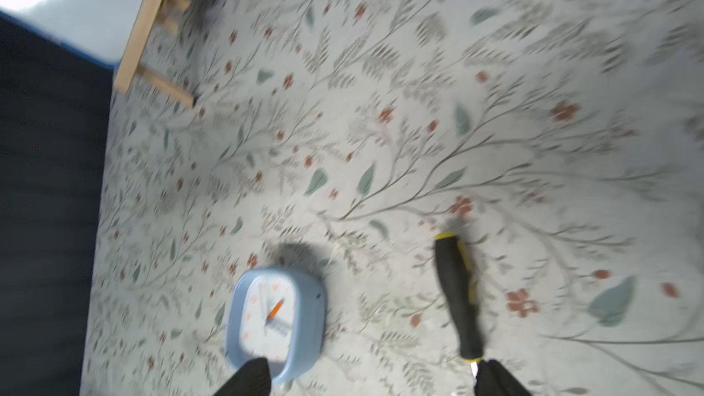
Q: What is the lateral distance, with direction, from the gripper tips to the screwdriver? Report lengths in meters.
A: 0.058 m to the right
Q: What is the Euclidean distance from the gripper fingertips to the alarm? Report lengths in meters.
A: approximately 0.219 m
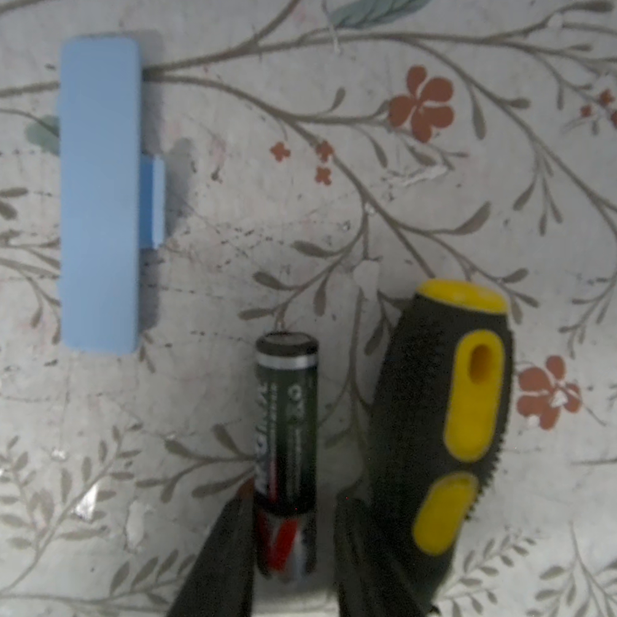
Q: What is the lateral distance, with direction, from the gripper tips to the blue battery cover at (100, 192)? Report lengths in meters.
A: 0.040 m to the left
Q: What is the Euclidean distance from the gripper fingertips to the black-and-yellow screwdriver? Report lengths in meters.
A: approximately 0.040 m
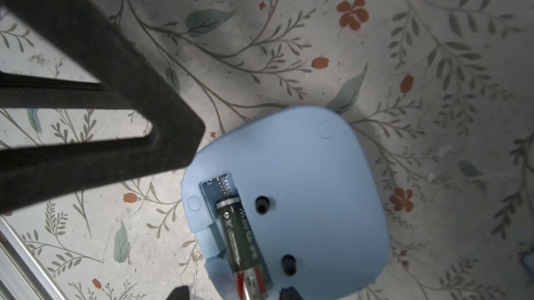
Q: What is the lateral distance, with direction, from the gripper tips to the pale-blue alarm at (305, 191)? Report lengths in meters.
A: 0.030 m to the right
